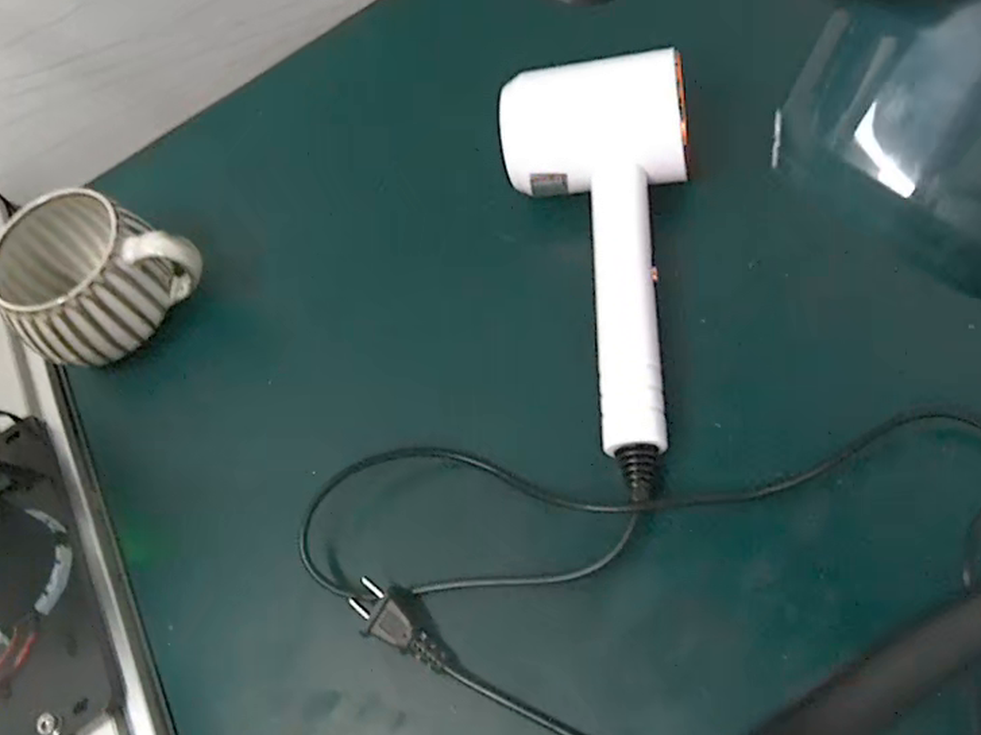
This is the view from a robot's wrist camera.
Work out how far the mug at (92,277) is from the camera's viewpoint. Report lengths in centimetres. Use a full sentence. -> From the viewpoint of this photo, the mug at (92,277) is 55.6 centimetres away.
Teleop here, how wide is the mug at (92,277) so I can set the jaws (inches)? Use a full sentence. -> The real width of the mug at (92,277) is roughly 4.5 inches.
